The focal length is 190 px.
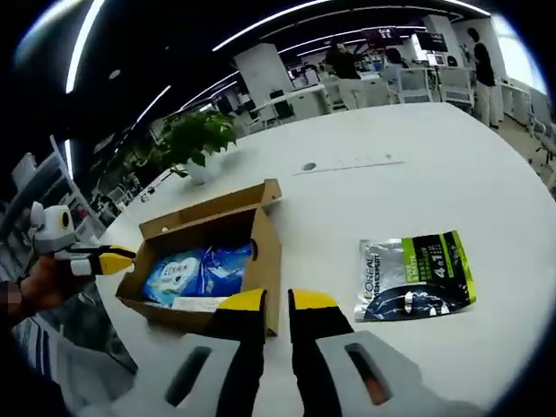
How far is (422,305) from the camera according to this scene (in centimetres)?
14.6

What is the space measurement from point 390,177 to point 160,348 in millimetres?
549

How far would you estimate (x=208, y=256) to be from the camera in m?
0.29

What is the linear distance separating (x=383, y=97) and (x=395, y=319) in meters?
2.89

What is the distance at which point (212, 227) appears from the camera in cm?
29.4

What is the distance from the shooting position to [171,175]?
1229 mm

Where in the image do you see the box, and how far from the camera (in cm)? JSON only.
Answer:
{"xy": [270, 255], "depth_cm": 25.1}

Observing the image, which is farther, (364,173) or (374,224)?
(364,173)

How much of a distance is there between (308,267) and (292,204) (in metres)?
0.16

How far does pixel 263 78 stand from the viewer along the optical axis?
451.3 cm

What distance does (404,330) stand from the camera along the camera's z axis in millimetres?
138

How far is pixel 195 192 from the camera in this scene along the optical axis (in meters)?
0.69

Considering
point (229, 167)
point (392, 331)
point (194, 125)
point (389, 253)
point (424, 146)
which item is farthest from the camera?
point (229, 167)

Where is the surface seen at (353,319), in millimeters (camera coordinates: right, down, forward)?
(87, 128, 177)

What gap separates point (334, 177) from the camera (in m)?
0.41

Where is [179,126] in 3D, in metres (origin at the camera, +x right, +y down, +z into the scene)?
(-0.335, -0.278, 0.540)

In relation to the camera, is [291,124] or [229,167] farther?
[291,124]

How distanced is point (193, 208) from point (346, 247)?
15.14 inches
